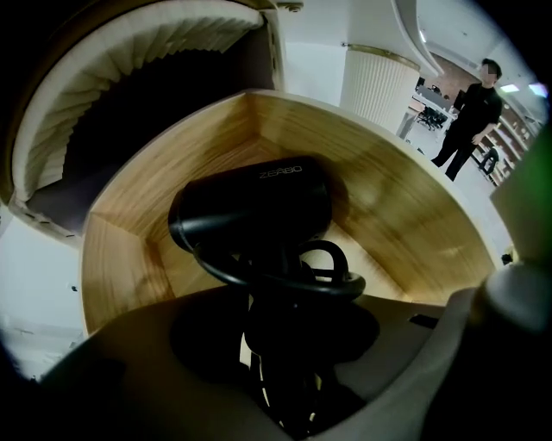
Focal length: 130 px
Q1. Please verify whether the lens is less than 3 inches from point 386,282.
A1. No

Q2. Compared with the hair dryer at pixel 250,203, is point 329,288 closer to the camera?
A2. Yes

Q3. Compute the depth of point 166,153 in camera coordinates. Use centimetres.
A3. 8.9 centimetres

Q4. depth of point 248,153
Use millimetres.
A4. 143 millimetres

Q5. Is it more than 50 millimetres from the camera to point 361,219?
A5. Yes

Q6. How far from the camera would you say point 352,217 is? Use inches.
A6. 4.3 inches

